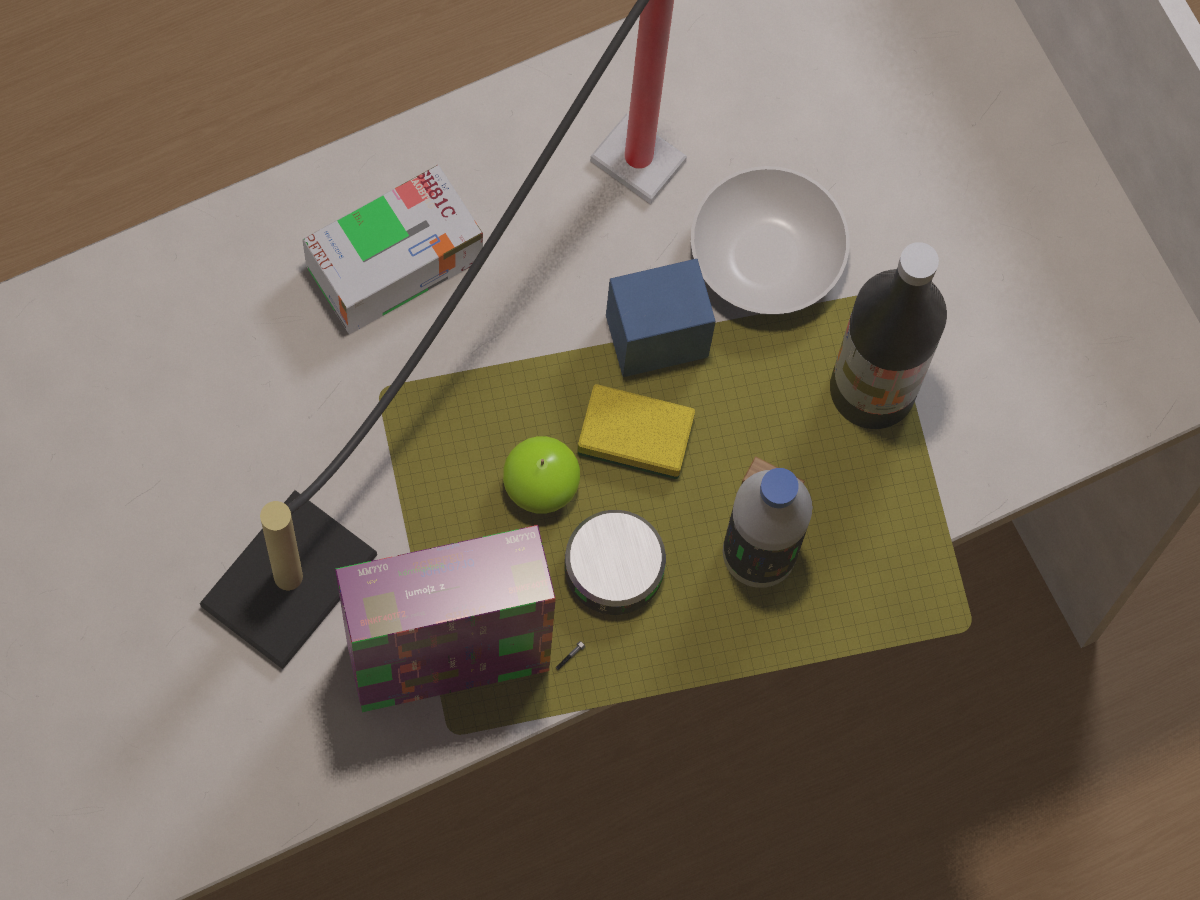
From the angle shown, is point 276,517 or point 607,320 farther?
point 607,320

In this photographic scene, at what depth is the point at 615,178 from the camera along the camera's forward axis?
9.074ft

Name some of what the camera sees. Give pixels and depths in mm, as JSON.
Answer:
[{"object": "box", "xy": [660, 317], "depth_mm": 2632}]

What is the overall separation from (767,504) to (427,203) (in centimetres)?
42.6

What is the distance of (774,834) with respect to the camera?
341.4cm

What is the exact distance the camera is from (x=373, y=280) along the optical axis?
266.1 centimetres

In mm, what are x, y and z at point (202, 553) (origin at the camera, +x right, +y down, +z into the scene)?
(-338, 88, 2647)

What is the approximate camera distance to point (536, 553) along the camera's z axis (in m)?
2.419

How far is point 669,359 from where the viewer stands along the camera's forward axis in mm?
2697

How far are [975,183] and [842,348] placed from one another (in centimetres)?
25.8

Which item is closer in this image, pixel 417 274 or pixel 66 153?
pixel 417 274

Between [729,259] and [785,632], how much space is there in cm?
34.0

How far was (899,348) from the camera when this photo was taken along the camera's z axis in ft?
8.272

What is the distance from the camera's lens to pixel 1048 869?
11.199 ft

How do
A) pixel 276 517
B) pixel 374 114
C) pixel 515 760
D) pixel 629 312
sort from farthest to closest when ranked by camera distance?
pixel 374 114
pixel 515 760
pixel 629 312
pixel 276 517

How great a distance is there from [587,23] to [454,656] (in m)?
1.387

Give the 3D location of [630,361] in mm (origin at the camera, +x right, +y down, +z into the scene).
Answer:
(26, -76, 2675)

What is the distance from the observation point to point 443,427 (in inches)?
105.91
